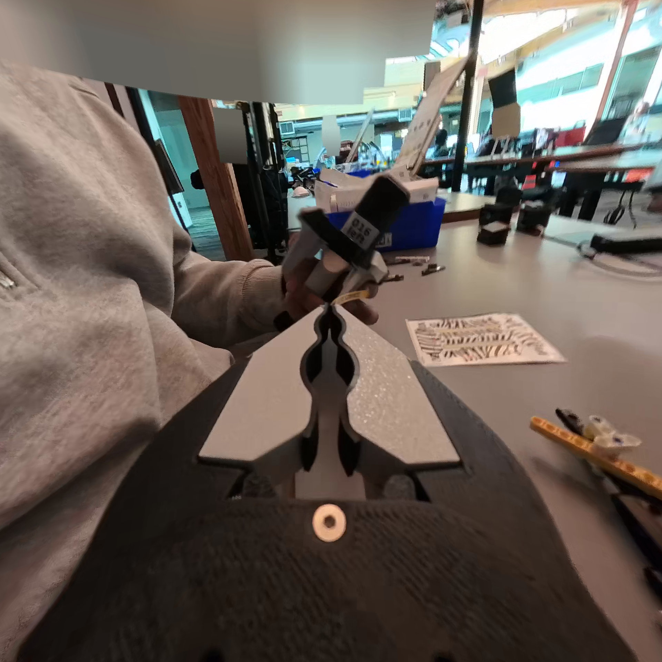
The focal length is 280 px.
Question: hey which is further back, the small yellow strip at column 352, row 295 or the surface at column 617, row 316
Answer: I'd go with the surface at column 617, row 316.

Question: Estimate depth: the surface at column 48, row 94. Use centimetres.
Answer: The surface at column 48, row 94 sits about 21.2cm away.

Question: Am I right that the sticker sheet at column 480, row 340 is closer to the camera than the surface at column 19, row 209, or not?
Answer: No

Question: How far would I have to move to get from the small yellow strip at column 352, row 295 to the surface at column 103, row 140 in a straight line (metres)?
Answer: Roughly 0.269m.

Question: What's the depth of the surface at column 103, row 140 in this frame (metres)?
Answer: The camera is 0.251m from the surface at column 103, row 140.

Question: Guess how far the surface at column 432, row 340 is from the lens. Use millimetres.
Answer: The camera is 340mm from the surface at column 432, row 340.

